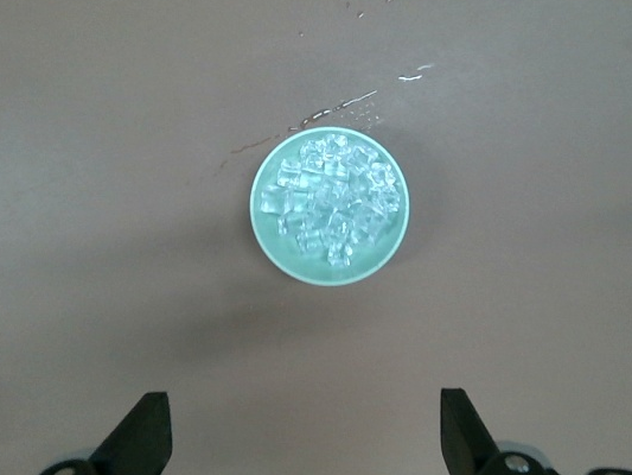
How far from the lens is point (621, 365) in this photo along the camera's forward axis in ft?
1.50

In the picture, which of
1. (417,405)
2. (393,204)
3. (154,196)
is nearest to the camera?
(393,204)

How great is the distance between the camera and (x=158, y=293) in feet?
1.51

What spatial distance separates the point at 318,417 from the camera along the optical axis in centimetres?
48.0

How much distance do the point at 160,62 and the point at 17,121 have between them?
147mm

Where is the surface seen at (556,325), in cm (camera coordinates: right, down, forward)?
(24.4, 9.0, 45.3)

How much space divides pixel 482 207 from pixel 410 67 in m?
0.15

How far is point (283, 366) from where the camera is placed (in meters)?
0.47

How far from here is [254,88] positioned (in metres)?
0.42

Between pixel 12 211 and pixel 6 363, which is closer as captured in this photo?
pixel 12 211

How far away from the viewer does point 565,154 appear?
16.64 inches

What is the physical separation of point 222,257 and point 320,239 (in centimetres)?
10.4

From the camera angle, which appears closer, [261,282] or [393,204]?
[393,204]

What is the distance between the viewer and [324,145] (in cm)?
39.1

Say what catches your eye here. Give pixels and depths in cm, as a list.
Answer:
- green bowl [329, 208]: 41.1 cm

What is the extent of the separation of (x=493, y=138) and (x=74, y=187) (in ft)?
1.32

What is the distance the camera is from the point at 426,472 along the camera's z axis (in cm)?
48.8

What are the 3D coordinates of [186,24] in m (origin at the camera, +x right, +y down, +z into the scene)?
(-0.117, -0.192, 0.415)
